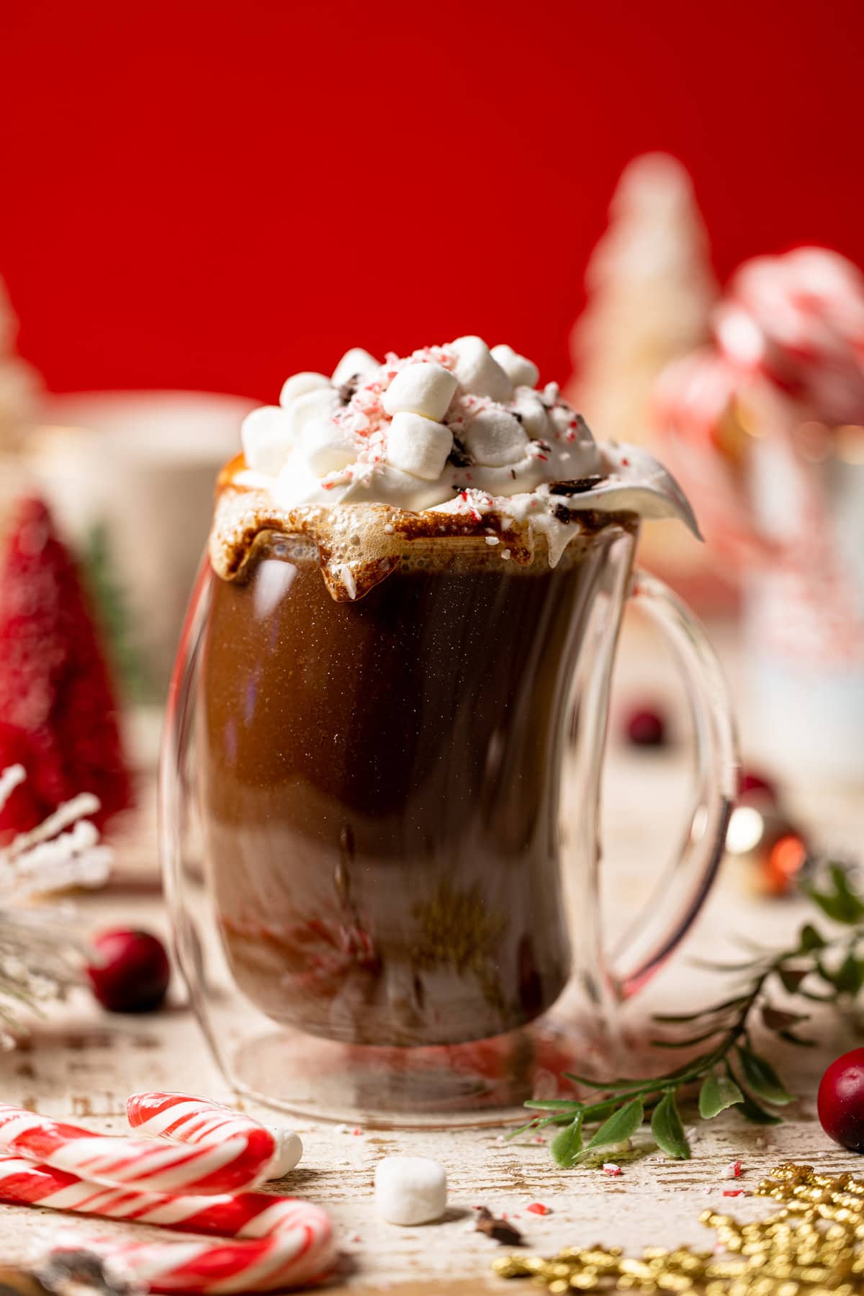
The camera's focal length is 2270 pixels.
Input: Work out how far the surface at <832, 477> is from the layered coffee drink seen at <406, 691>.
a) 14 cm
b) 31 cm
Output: b)
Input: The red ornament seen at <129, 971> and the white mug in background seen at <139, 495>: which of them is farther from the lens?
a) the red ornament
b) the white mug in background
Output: b)
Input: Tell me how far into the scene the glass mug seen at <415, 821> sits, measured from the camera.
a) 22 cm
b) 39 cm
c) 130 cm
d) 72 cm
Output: b)
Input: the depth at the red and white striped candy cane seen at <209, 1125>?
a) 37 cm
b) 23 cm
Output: a)
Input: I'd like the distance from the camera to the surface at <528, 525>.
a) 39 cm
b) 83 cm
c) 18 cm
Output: a)
